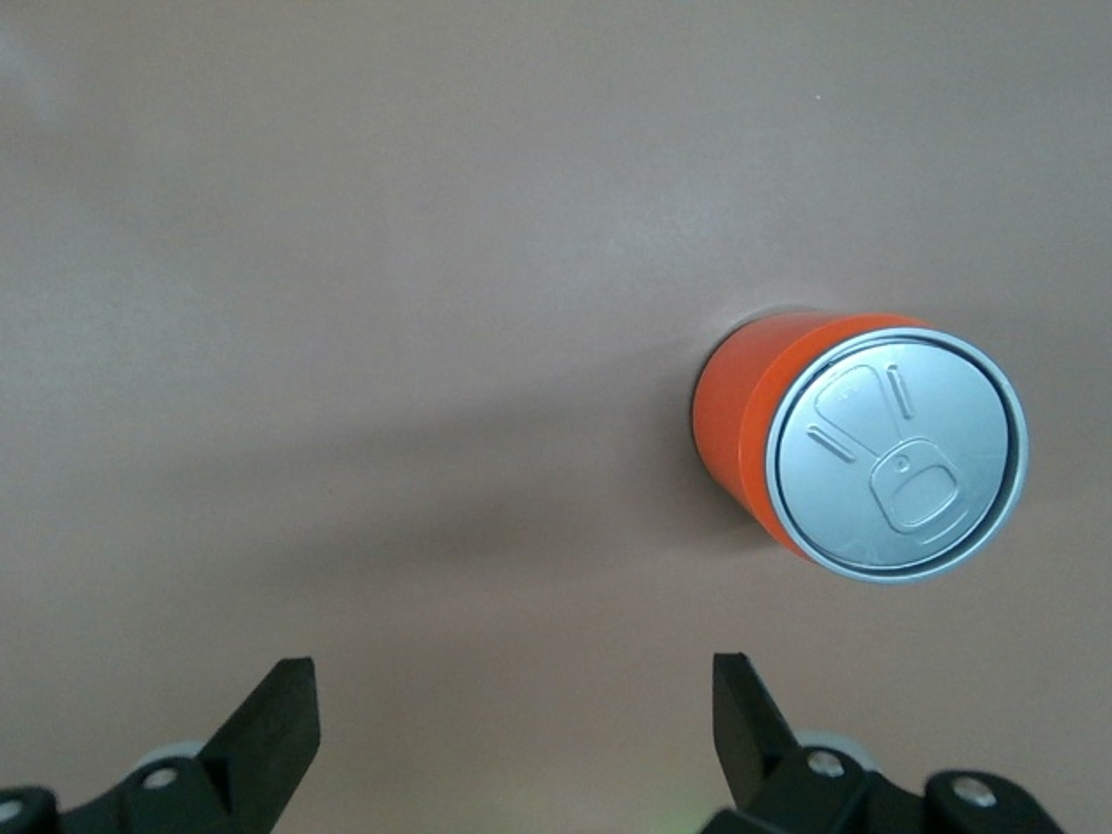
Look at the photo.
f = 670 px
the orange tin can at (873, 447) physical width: 16.2 centimeters
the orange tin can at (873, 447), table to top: 20.4 centimeters
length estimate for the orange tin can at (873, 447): 24.6 centimeters
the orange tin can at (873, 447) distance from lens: 41.9 centimeters
